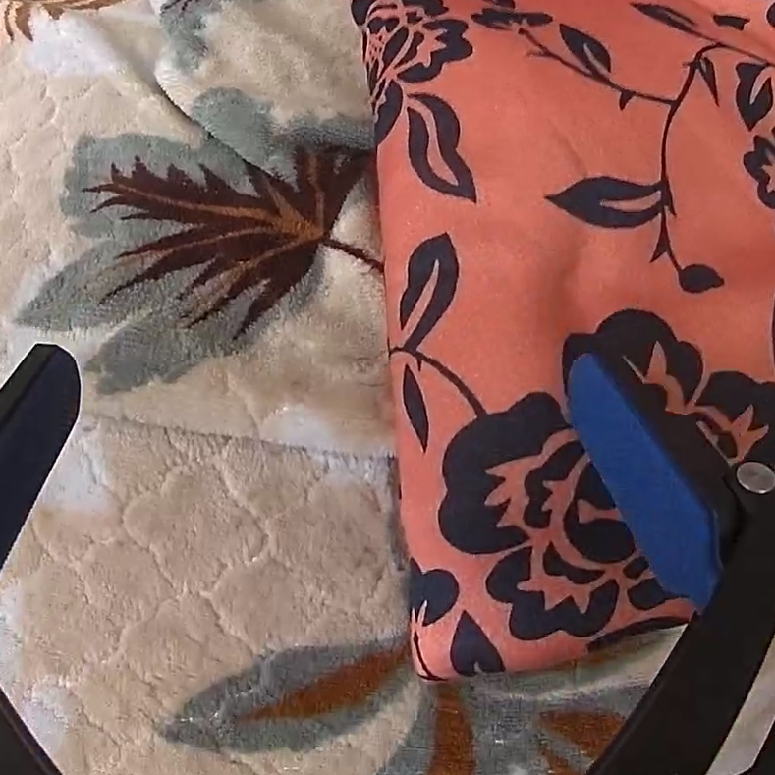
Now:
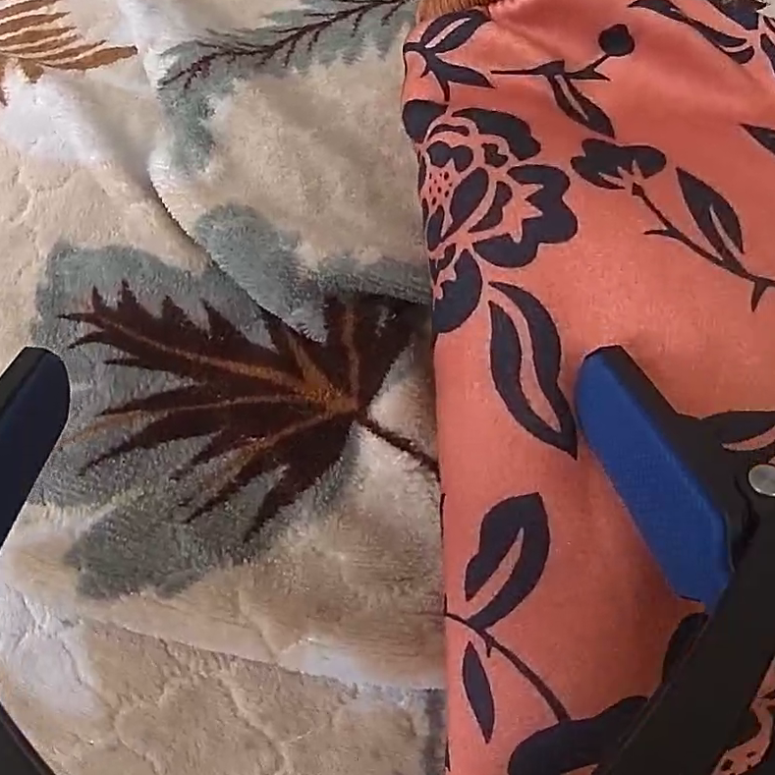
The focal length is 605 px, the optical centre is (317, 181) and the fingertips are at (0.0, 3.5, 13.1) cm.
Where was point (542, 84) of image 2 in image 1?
out of view
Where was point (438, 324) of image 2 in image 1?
[375, 141]
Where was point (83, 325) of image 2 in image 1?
[104, 194]
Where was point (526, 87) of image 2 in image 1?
out of view
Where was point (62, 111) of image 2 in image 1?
[81, 38]
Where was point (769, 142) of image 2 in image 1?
[651, 12]
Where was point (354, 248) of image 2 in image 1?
[315, 108]
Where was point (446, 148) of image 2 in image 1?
[380, 20]
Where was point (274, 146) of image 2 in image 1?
[254, 47]
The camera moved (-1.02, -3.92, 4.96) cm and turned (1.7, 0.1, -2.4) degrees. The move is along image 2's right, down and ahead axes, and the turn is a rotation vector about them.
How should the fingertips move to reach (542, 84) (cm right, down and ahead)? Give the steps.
Match in image 1: out of view, so can't triangulate
Estimated depth ≈ 16.5 cm
Right of the camera ≈ 6.5 cm
Down from the camera ≈ -2.8 cm
Offset = (right, down, depth) - fingertips = (6.5, -2.8, 16.5) - (0.0, 3.5, 13.1) = (6.5, -6.3, 3.4) cm
Would closing now pinch that exact spot? no
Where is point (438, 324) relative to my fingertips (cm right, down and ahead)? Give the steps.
Match in image 1: (375, 141)
Lens distortion: small
With the camera's turn undone = (375, 141) rotated by (-1.7, -0.1, 2.4) degrees = (375, 161)
Disparity in y = 161 - 324 = -163 px
Pixels from centre = 161 - 181 = -20 px
Depth = (focal length · move down - pixels from centre · move ahead) / disparity = (605 · (-3.92) - (-20) · 4.96) / (-163) = (-2371.6 - (-99.2)) / (-163) = -2272.4 / (-163) = 13.9 cm
Right of the camera ≈ 2.9 cm
Down from the camera ≈ 3.4 cm
Offset = (right, down, depth) - fingertips = (2.9, 3.4, 13.9) - (0.0, 3.5, 13.1) = (2.9, -0.1, 0.8) cm
Would closing now pinch that exact spot? maybe
